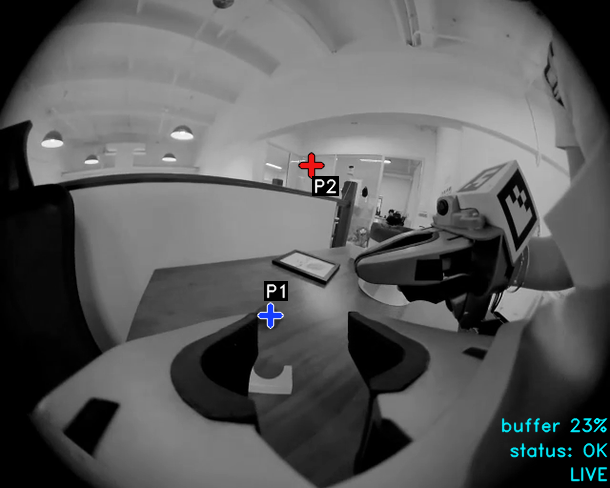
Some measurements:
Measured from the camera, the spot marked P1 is 0.25 m away.
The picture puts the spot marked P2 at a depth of 4.04 m.
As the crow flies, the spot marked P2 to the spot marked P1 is 4.54 m.
